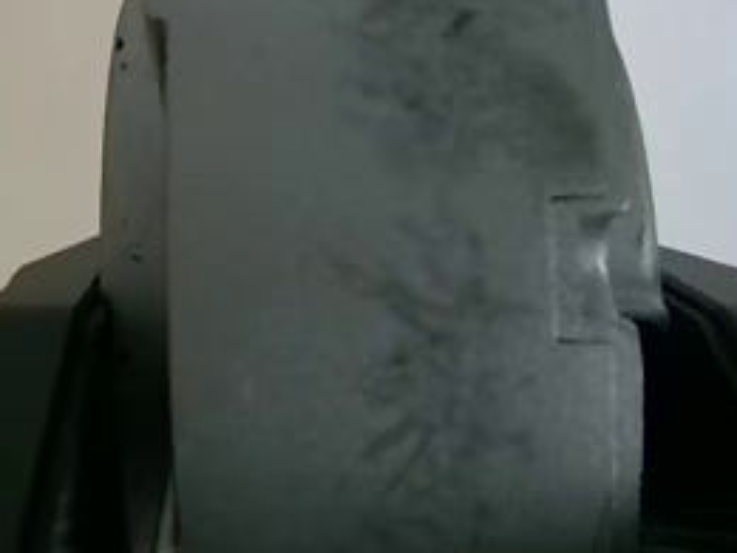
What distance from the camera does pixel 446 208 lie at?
0.242ft

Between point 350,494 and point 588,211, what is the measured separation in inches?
0.93

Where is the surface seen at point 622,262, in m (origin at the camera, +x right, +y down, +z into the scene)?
(0.016, -0.001, 0.075)

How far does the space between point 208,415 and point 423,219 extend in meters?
0.019

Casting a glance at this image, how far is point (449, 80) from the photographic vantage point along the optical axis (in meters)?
0.078

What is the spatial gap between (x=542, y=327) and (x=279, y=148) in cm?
2.1

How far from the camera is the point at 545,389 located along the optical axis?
0.234 ft

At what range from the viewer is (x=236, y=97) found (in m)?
0.076

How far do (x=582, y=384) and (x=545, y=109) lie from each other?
19 mm

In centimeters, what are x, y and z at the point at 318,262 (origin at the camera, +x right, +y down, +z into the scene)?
(-0.3, -0.1, 7.2)

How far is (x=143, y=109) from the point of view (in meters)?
0.080

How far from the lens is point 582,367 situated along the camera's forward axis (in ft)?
0.235

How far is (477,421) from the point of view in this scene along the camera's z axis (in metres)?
0.071

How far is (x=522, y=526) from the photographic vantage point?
0.072 metres

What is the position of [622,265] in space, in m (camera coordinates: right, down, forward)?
(0.016, -0.001, 0.075)

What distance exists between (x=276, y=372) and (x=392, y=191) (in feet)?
0.046

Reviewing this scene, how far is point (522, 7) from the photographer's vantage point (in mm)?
81
